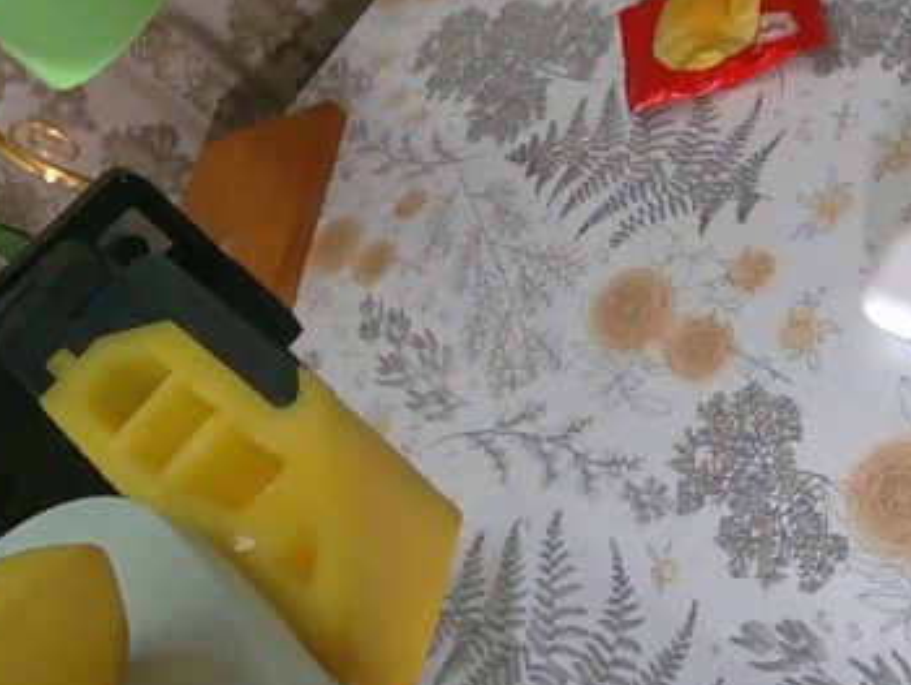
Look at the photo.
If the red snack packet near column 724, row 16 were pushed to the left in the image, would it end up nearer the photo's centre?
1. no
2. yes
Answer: 2.
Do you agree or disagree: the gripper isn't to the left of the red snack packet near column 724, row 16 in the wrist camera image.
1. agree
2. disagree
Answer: 2.
